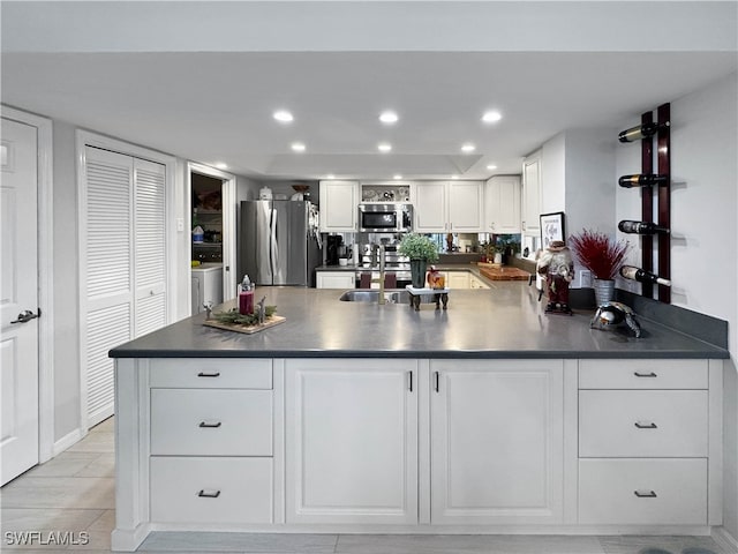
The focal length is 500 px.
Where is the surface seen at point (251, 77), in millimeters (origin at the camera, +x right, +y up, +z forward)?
(-526, 894, 2254)

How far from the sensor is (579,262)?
3.35m

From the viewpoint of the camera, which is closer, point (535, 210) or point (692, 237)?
point (692, 237)

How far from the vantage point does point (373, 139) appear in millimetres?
3572

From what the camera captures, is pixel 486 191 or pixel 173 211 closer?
pixel 173 211

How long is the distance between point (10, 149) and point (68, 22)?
113cm

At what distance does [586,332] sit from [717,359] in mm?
536

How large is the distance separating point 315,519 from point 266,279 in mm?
4115

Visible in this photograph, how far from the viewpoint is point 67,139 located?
3152 millimetres

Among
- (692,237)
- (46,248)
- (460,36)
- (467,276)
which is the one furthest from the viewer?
(467,276)

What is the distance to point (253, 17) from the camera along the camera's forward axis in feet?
6.35

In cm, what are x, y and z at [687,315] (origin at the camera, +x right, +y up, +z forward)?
(153, -18, 240)

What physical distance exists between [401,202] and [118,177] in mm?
3573

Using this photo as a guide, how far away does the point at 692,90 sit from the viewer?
7.84ft

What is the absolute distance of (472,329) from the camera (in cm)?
251

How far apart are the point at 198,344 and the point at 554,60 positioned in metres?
1.91

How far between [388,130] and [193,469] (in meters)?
2.30

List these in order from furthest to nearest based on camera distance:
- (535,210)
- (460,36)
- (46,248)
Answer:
1. (535,210)
2. (46,248)
3. (460,36)

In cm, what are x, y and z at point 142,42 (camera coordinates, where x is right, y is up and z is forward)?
(-89, 92, 196)

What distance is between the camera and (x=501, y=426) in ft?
7.02

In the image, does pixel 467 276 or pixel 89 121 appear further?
pixel 467 276

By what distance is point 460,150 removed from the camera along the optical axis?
4.07m

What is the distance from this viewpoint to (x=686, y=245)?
2436mm
